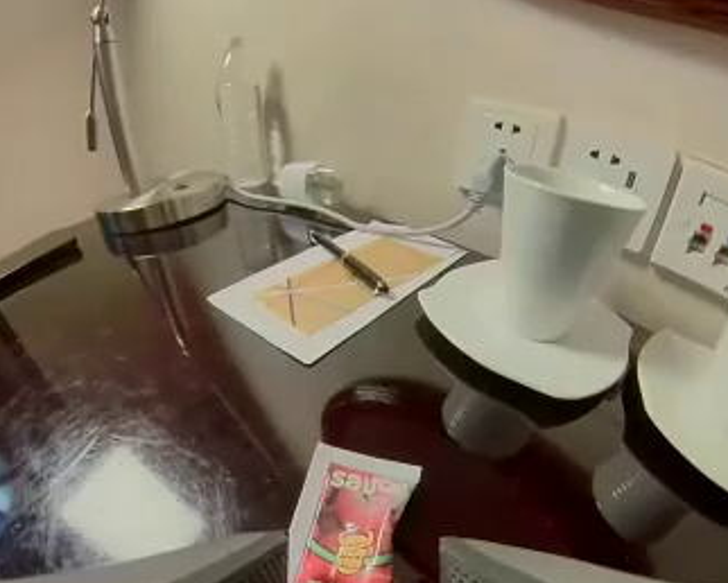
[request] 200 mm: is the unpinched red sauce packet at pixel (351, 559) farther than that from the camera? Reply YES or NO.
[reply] NO.
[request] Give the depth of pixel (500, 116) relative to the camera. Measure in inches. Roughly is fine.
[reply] 11 in.
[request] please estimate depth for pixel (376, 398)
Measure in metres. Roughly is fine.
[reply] 0.17 m.
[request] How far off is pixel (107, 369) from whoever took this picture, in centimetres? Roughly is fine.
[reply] 18 cm.
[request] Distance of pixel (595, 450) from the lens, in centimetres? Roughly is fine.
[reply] 14 cm.
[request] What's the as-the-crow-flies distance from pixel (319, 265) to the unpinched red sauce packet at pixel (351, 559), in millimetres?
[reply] 235 mm.
